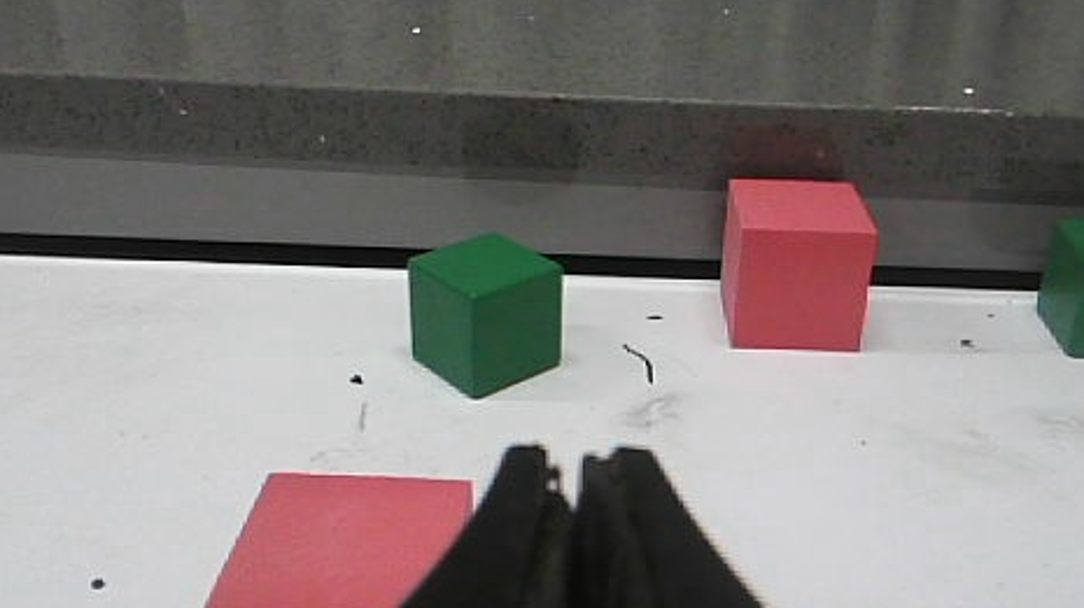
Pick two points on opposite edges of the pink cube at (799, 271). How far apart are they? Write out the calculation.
Real size ≈ 8.0 cm
Opposite edges: (797, 349), (802, 181)
Size in pixels = √((802 − 797)² + (349 − 181)²) = 168 px
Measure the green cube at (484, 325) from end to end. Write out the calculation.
Real size ≈ 7.0 cm
Opposite edges: (484, 236), (484, 394)
Size in pixels = 394 − 236 = 158 px
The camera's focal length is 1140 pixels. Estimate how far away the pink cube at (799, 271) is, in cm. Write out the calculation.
Depth = focal length × real size ÷ size in pixels = 1140 × 8.0 ÷ 168 = 54.3 cm
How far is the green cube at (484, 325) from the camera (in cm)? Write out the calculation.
Depth = focal length × real size ÷ size in pixels = 1140 × 7.0 ÷ 158 = 50.5 cm
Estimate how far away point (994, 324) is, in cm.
55.4
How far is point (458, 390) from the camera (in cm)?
48.3
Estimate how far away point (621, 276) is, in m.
0.59
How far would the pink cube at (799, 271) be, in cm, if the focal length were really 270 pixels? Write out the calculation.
Depth = focal length × real size ÷ size in pixels = 270 × 8.0 ÷ 168 = 12.9 cm
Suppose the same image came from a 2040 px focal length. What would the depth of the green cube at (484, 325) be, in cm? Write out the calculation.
Depth = focal length × real size ÷ size in pixels = 2040 × 7.0 ÷ 158 = 90.4 cm
